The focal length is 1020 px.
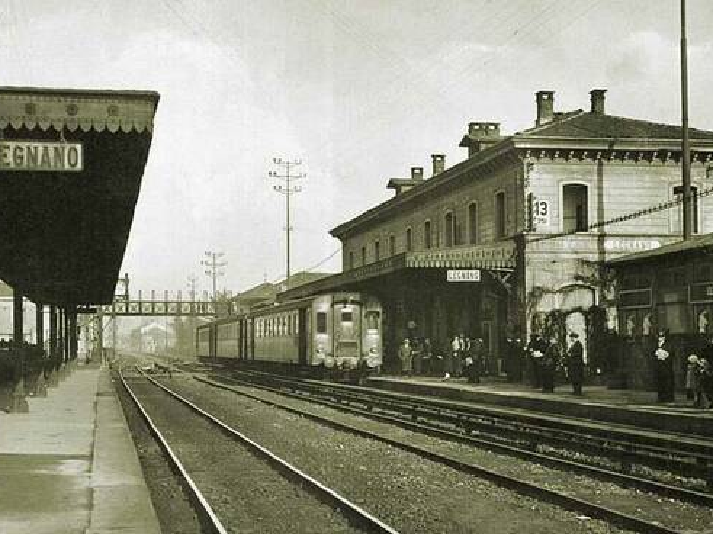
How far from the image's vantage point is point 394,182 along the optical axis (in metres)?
48.9

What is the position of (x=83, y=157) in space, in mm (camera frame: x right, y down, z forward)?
(-3080, -1237, 11472)

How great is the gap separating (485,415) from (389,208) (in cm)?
2836

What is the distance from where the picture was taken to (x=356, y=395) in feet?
81.2

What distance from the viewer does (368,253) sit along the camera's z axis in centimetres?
5129

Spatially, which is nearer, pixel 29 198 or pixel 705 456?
pixel 705 456

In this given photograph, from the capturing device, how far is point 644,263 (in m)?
21.1

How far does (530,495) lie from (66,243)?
13.5 m

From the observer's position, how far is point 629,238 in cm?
3167

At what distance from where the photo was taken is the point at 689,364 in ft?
57.9

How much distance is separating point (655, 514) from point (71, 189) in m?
9.48

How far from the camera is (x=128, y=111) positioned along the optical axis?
10.6m

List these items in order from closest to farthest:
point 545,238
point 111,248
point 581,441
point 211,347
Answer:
1. point 581,441
2. point 111,248
3. point 545,238
4. point 211,347

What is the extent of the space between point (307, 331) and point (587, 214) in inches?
374

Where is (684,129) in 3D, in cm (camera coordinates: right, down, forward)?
(817, -342, 2547)

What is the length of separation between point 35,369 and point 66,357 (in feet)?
62.8

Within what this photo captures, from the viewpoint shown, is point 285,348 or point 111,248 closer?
point 111,248

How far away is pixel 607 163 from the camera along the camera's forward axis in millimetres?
31949

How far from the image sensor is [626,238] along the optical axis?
31.7 meters

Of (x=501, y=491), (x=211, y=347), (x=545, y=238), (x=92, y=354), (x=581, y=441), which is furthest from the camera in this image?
(x=92, y=354)

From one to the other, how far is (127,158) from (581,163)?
71.5ft

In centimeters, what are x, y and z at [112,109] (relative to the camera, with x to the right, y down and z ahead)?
(-254, -164, 1060)

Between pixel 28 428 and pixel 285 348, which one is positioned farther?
pixel 285 348
